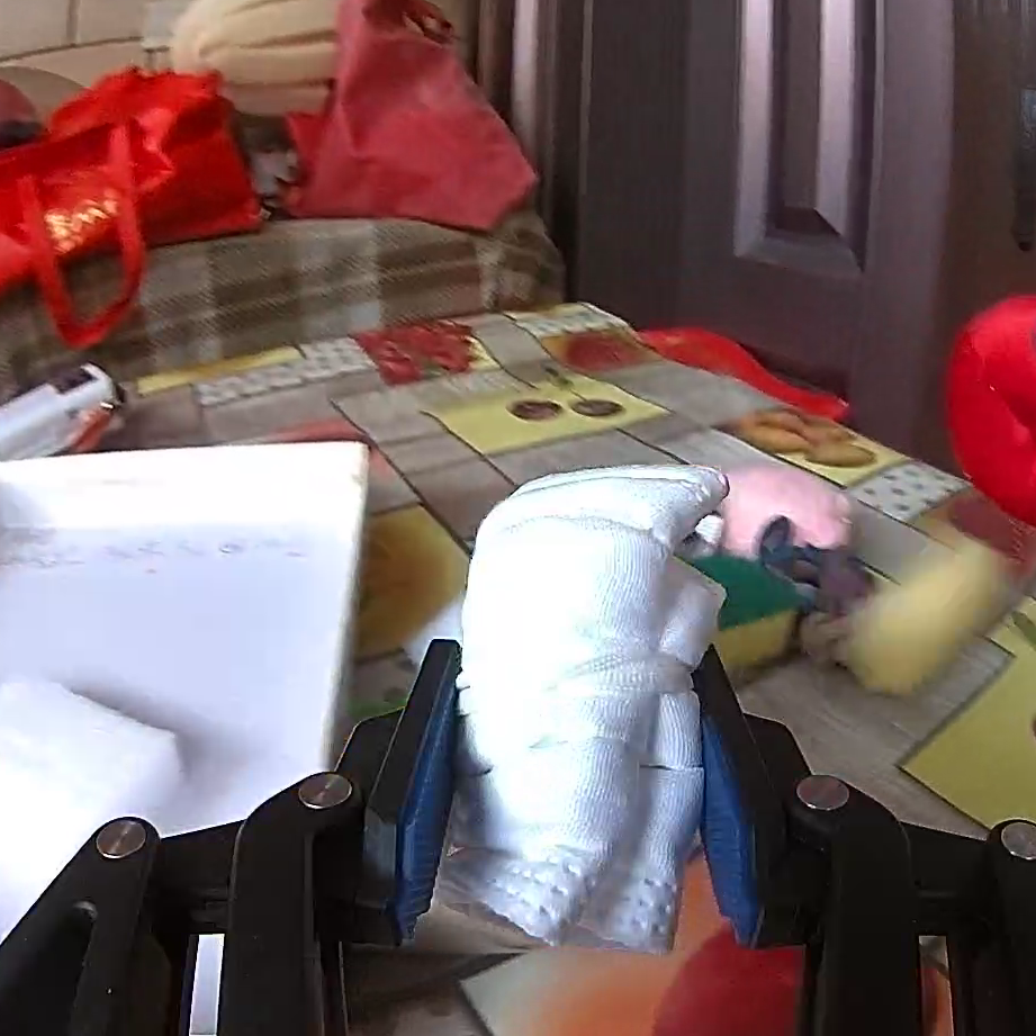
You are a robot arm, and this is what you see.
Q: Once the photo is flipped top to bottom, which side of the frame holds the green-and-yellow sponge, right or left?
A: Right
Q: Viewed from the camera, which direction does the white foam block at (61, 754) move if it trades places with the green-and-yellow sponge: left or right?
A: Right
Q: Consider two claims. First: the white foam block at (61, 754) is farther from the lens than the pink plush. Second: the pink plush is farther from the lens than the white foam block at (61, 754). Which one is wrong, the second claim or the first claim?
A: The first claim
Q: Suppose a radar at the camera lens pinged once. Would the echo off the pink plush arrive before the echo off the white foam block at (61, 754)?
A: No
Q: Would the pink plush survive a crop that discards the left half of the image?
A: Yes
